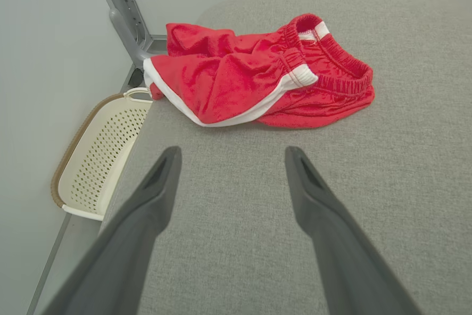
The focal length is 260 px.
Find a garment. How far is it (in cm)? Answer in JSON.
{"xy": [280, 78], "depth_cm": 24.4}
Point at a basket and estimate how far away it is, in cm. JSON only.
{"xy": [93, 160], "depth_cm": 61.9}
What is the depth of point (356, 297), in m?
0.056
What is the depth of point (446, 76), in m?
0.279
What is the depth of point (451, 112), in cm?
25.4
